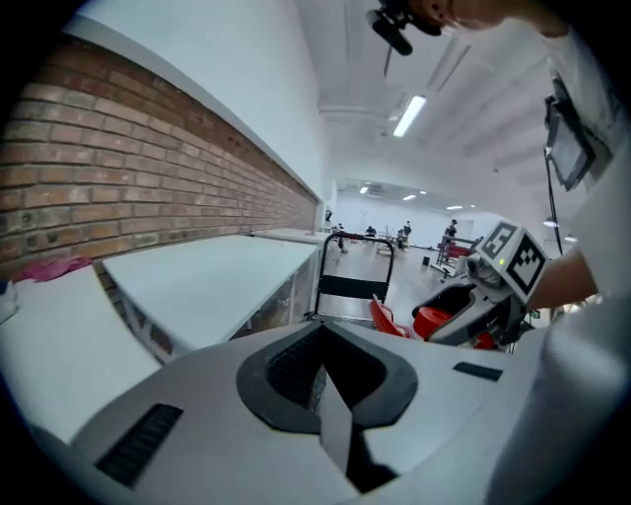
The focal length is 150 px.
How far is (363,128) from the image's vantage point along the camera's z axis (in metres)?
2.982

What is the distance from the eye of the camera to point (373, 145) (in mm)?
3311

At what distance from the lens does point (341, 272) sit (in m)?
2.752

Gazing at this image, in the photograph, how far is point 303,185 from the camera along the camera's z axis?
222.2cm

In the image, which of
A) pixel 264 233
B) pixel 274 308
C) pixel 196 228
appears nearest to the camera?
pixel 196 228

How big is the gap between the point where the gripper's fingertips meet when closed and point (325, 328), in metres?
0.015

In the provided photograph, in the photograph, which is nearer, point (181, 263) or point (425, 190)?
point (181, 263)

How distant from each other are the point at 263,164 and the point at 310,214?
2.157 metres

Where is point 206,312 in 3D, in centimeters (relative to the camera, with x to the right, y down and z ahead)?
(-18.0, 9.9, 19.6)

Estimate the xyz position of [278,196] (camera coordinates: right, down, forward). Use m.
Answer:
(-0.449, -0.603, 1.583)

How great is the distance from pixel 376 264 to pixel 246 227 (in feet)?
10.467

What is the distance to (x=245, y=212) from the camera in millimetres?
1070

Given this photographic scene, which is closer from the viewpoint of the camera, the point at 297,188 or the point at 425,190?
the point at 297,188

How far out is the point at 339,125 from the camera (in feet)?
9.265

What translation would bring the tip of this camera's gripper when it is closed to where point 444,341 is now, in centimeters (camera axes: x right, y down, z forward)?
(13.9, 5.4, 1.7)

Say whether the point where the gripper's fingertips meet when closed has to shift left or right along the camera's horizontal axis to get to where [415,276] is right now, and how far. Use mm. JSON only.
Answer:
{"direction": "right", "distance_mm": 2093}

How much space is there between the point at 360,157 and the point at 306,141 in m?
2.366

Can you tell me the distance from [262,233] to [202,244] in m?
0.601

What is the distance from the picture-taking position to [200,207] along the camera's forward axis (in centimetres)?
65.4

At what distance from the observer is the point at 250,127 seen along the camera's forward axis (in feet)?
2.286

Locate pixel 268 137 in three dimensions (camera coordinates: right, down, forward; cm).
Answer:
(-36.5, -82.6, 90.4)

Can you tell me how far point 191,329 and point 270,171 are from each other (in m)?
1.469

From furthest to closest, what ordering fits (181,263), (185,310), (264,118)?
(264,118) → (181,263) → (185,310)

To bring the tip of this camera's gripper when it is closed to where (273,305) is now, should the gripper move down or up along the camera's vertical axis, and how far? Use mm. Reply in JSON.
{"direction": "down", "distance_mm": 517}

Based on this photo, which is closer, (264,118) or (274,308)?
(264,118)

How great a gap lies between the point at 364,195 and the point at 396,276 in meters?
3.331

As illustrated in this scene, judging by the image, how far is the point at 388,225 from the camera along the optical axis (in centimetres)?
492.9
